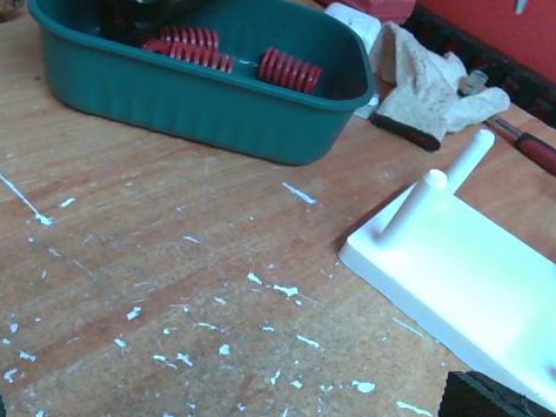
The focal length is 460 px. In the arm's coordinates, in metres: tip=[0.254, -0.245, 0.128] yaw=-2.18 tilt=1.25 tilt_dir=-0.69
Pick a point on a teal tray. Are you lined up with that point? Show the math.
Teal tray: at (106, 78)
Going straight down, the gripper lands: below the image
Offset right in the image ≈ -0.062 m
Offset up in the image ≈ 0.241 m
Image right, in the arm's axes = (cos(yaw), sin(yaw)) = (cos(-2.18), sin(-2.18)) = (-0.572, -0.820)
Image up, in the arm's axes = (-sin(yaw), cos(yaw)) = (0.820, -0.572)
Move = offset right * image right + offset up * image up = -0.062 * (-0.572, -0.820) + 0.241 * (0.820, -0.572) = (0.233, -0.087) m
Target = tip + move = (0.254, -0.245) + (0.233, -0.087) = (0.487, -0.332) m
Distance to move = sqrt(0.233^2 + (-0.087)^2) = 0.249 m
Lined up (within 0.02 m)? 0.249 >= 0.02, so no
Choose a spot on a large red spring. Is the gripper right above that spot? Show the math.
Large red spring: at (281, 69)
Going straight down, the gripper lands: below the image
Offset right in the image ≈ 0.073 m
Offset up in the image ≈ 0.344 m
Image right, in the arm's axes = (cos(yaw), sin(yaw)) = (cos(-2.18), sin(-2.18)) = (-0.572, -0.820)
Image up, in the arm's axes = (-sin(yaw), cos(yaw)) = (0.820, -0.572)
Move = offset right * image right + offset up * image up = 0.073 * (-0.572, -0.820) + 0.344 * (0.820, -0.572) = (0.240, -0.257) m
Target = tip + move = (0.254, -0.245) + (0.240, -0.257) = (0.494, -0.502) m
Distance to move = sqrt(0.240^2 + (-0.257)^2) = 0.352 m
Lined up (within 0.02 m)? 0.352 >= 0.02, so no
